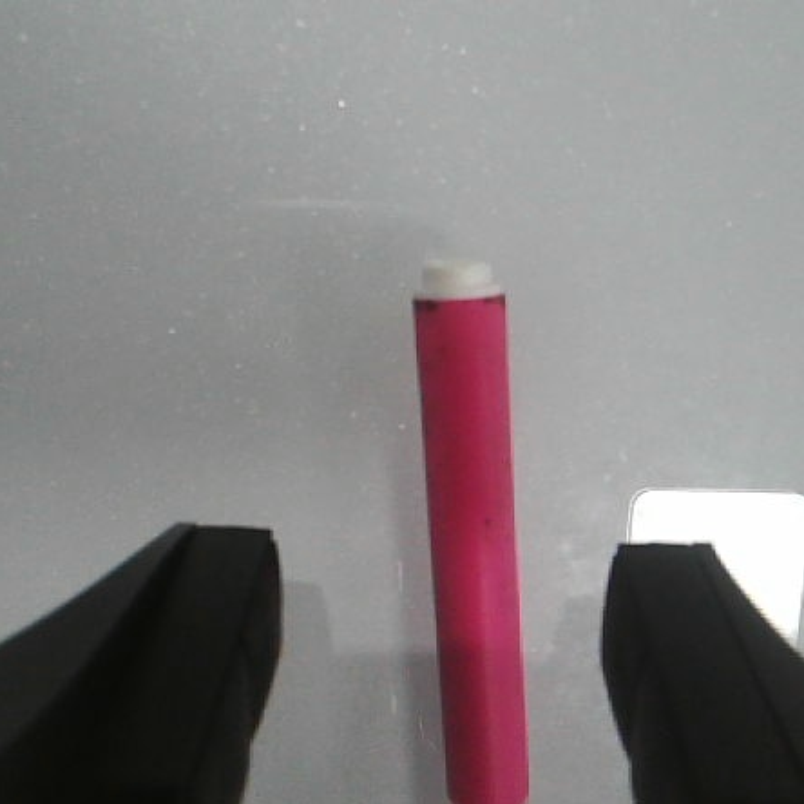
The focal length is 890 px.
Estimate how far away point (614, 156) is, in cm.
15.7
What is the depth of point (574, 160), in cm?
15.6
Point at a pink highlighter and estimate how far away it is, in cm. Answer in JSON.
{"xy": [462, 325], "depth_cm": 14.1}
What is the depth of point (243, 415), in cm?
15.7
